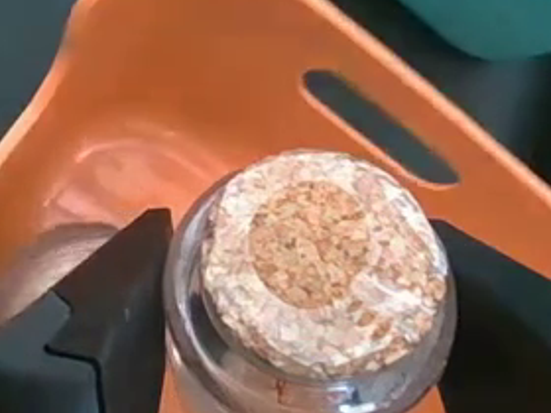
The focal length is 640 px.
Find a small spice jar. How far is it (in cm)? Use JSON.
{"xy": [307, 268], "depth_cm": 7.6}
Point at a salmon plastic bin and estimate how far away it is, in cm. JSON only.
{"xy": [172, 99], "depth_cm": 17.4}
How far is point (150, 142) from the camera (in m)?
0.188
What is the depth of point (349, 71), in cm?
14.1
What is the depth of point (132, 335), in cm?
6.7
